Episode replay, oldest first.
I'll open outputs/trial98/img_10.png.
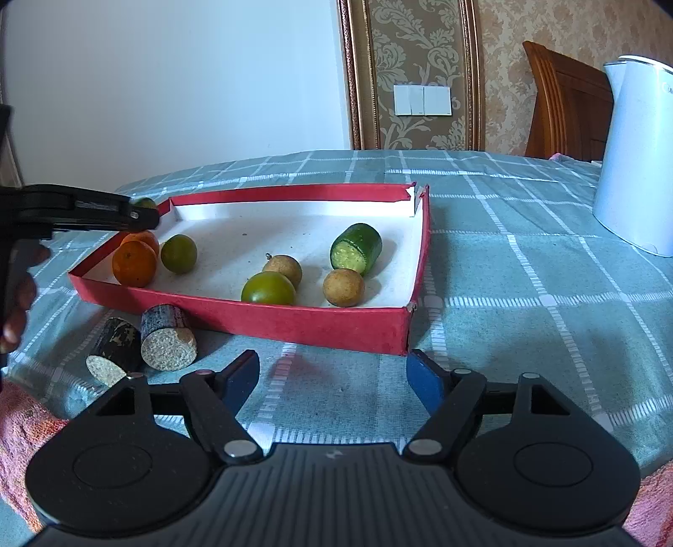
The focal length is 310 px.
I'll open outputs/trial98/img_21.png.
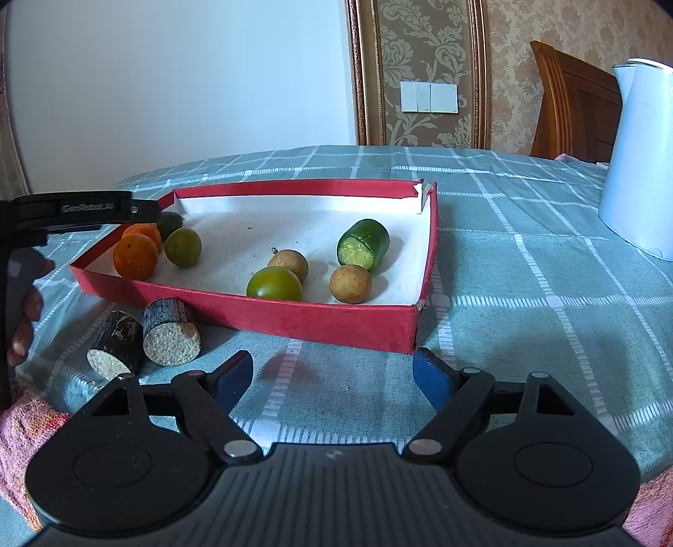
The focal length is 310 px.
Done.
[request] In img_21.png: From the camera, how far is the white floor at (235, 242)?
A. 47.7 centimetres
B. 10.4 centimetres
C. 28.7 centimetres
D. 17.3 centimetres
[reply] C.
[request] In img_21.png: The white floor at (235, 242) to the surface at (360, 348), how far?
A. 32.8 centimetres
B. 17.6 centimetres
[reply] B.
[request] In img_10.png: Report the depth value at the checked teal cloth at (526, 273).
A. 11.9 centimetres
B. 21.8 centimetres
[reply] B.
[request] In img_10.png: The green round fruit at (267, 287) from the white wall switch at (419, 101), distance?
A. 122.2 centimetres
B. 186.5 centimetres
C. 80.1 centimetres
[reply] C.
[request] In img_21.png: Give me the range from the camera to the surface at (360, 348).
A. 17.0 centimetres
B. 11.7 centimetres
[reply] A.
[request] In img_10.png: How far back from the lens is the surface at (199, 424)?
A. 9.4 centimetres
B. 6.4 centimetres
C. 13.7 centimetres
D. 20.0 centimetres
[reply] B.
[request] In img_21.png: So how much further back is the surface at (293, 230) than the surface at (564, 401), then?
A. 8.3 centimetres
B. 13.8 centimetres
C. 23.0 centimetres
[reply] C.
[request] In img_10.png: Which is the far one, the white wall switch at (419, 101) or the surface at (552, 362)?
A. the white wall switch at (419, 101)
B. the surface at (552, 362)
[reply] A.
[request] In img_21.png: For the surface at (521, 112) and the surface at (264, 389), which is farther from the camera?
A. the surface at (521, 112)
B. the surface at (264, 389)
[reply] A.
